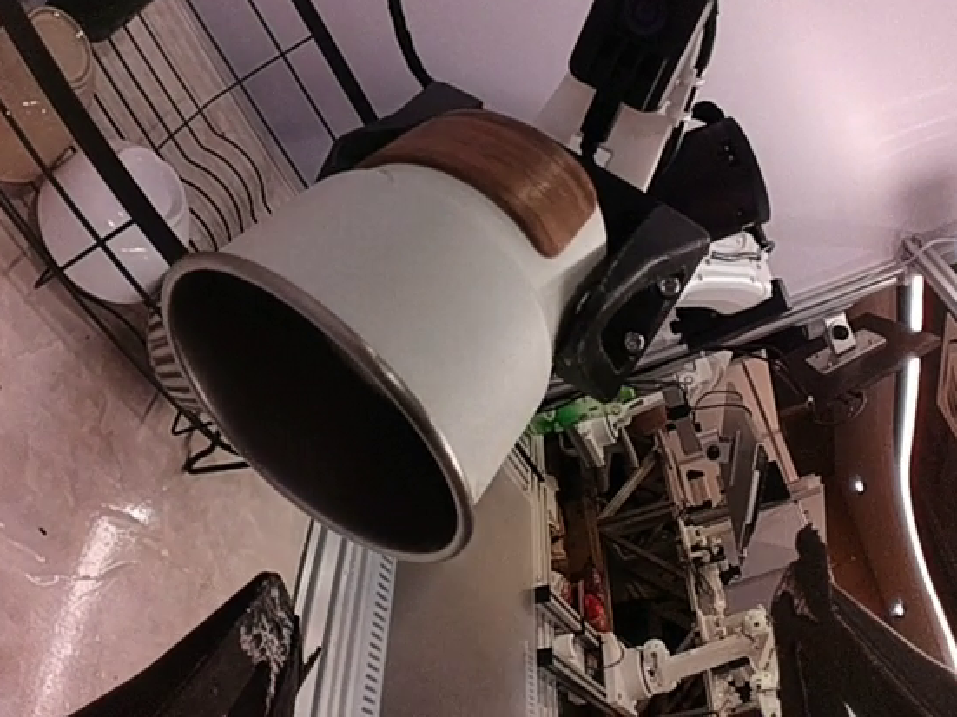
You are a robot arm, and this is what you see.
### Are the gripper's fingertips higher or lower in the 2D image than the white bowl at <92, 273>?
In the 2D image, the gripper's fingertips appear lower than the white bowl at <92, 273>.

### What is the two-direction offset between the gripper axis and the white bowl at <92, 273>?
The in-plane displacement from the gripper axis to the white bowl at <92, 273> amounts to 25.3 centimetres left and 2.9 centimetres down.

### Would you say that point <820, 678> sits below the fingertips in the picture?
Yes.

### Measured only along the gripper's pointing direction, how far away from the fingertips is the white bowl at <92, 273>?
21.4 centimetres in the pointing direction.

